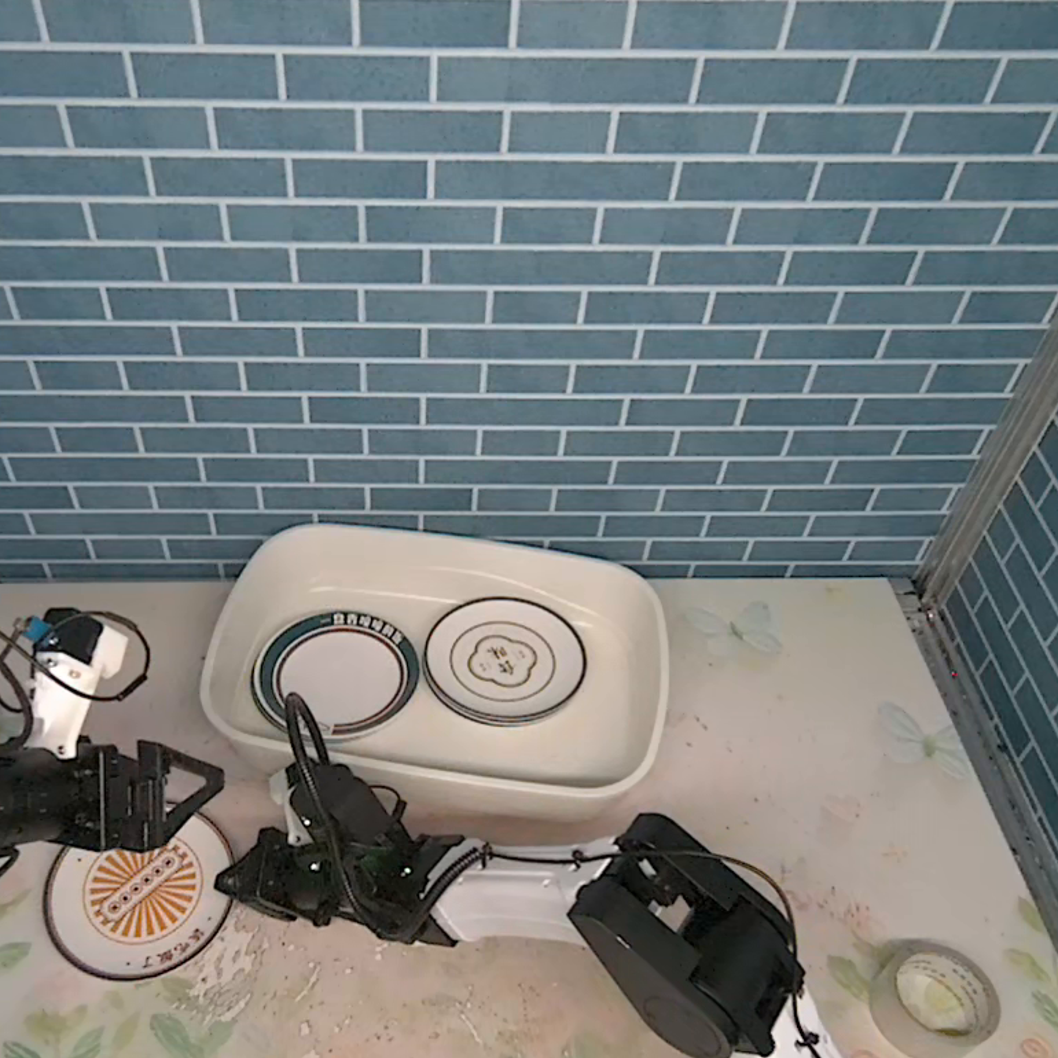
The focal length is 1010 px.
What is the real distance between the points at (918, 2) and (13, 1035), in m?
1.130
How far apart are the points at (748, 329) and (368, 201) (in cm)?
39.6
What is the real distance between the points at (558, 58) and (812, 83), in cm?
21.4
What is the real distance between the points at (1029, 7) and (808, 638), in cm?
63.6
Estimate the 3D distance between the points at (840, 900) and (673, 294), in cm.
60.6
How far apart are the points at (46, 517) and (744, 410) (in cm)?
80.6
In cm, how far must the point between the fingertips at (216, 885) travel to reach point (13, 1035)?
21.4
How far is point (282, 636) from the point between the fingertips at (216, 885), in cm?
30.6
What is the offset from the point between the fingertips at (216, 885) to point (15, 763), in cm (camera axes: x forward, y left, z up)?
-36.0, 4.8, 14.8
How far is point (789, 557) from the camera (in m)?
1.257
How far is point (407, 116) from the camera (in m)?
0.853
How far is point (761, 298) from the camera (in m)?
0.987
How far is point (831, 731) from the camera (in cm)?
110.3
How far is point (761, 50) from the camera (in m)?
0.815
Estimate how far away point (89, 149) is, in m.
0.876
